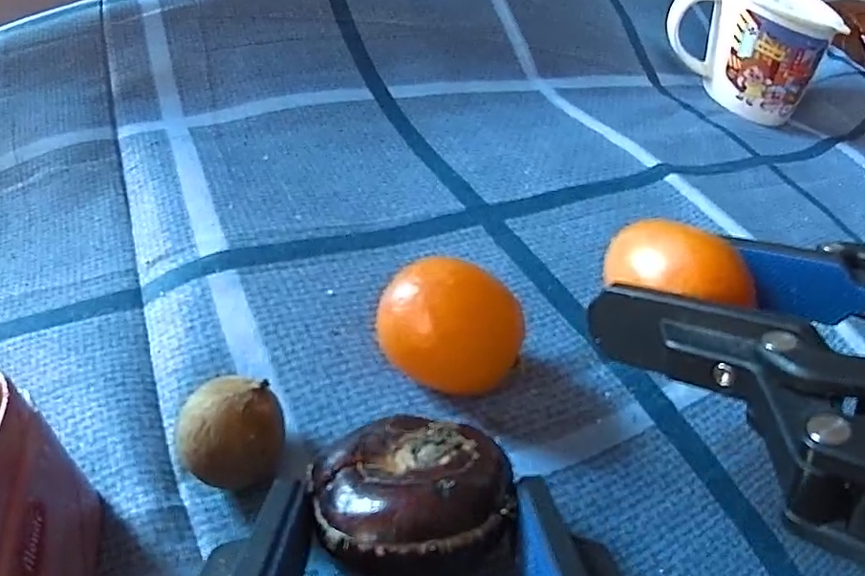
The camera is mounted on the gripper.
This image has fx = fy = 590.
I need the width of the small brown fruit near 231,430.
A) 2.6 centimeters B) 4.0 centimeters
A
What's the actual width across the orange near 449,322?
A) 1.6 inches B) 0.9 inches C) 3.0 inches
A
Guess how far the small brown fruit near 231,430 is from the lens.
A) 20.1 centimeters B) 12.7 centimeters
B
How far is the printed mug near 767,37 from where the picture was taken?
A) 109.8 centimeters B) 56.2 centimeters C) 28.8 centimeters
C
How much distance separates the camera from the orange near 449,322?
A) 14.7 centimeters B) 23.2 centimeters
A
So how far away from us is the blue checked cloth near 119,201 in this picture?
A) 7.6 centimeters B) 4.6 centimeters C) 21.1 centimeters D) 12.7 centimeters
C
